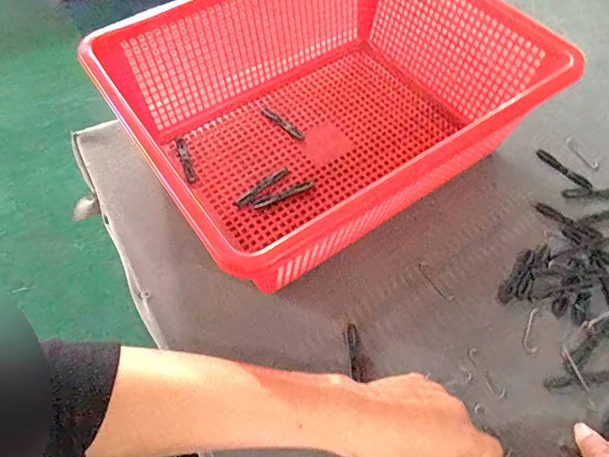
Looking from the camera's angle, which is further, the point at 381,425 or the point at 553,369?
the point at 553,369

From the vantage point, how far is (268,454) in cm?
34.6

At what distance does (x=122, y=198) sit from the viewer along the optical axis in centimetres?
47.5

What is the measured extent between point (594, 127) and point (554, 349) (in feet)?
0.99

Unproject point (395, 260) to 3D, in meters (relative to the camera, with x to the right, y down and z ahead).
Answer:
(0.089, 0.031, 0.436)

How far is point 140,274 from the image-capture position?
43.3 cm

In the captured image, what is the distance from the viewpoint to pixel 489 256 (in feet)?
1.45

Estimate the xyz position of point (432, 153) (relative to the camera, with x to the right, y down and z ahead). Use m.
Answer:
(0.100, -0.059, 0.348)

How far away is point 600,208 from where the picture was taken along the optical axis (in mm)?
474

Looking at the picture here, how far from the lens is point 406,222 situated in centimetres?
45.8

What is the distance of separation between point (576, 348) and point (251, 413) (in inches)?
11.81

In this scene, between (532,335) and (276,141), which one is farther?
(276,141)

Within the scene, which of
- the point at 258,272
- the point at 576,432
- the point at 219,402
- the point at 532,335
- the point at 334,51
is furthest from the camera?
the point at 334,51

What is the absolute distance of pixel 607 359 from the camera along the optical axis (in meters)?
0.39

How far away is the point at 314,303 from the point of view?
413 mm

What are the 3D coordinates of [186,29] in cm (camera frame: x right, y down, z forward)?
(-12.7, -21.4, 47.9)

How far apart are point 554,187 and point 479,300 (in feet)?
0.57

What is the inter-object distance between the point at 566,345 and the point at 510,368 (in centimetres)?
5.7

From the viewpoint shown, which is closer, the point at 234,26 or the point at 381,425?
the point at 381,425

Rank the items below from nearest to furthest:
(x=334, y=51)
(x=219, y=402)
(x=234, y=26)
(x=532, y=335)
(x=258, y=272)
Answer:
1. (x=219, y=402)
2. (x=258, y=272)
3. (x=532, y=335)
4. (x=234, y=26)
5. (x=334, y=51)

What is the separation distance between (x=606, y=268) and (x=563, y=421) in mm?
158

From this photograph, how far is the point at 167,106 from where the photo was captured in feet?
1.66

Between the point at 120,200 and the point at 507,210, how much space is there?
0.41m
